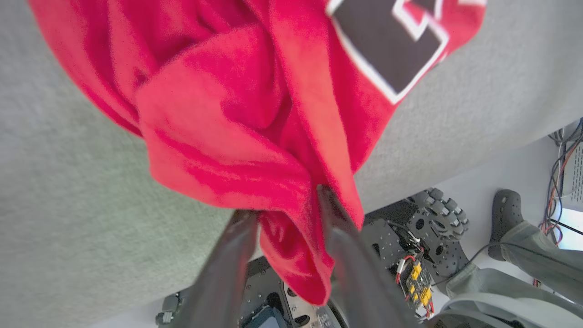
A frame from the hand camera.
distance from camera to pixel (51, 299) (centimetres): 11.3
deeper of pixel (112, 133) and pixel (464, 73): pixel (464, 73)
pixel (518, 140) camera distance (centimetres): 21.8
